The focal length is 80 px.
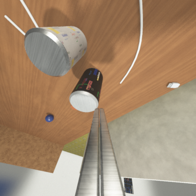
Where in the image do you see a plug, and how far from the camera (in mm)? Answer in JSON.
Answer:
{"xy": [173, 85], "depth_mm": 236}

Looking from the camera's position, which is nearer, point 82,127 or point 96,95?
point 96,95

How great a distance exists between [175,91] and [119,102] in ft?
1.516

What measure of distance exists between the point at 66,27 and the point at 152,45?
0.621 ft

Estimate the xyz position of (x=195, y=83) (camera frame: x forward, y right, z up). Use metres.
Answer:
(0.456, 0.560, 0.085)

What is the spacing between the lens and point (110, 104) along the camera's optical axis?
0.339 m

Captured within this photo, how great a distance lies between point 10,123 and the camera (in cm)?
65.4

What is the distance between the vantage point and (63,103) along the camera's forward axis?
1.235 feet

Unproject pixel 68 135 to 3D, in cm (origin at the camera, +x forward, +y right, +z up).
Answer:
(65.5, -24.1, -31.0)

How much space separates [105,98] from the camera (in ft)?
1.048

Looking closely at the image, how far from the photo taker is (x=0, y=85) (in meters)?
0.353

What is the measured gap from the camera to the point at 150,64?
0.215m

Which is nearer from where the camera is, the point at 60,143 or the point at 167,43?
the point at 167,43

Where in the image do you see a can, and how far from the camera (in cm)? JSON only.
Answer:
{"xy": [87, 91], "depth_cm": 15.8}

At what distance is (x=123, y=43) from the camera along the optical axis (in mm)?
191

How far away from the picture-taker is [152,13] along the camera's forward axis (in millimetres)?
154

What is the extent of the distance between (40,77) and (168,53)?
0.398m

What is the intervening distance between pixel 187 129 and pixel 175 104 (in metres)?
0.156

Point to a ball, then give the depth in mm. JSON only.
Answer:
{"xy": [49, 118], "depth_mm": 433}

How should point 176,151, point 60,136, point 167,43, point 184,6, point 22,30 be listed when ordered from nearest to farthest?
1. point 184,6
2. point 167,43
3. point 22,30
4. point 176,151
5. point 60,136
